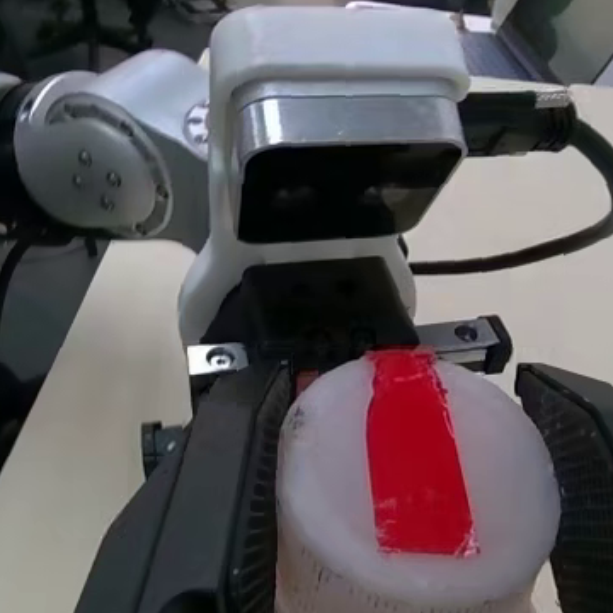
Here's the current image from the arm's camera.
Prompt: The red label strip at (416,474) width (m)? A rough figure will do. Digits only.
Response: 0.01

